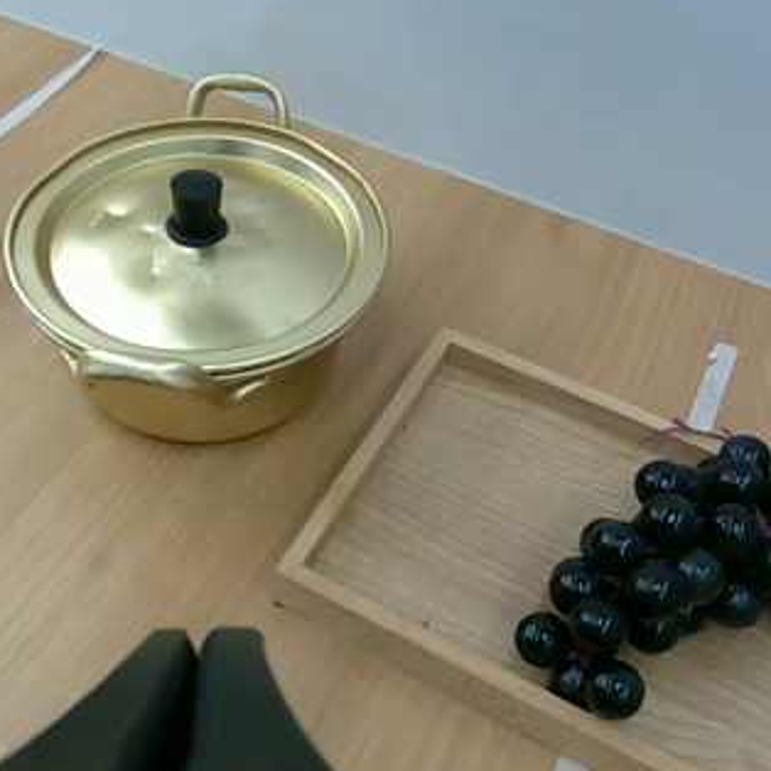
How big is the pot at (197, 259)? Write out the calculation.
Real span ≈ 16.3 cm
Edges: (116, 136), (310, 402)
Span in the image = sqrt((310 - 116)^2 + (402 - 136)^2) = 329 px
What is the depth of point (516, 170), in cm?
55.9
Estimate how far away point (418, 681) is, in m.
0.371
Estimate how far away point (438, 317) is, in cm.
50.1
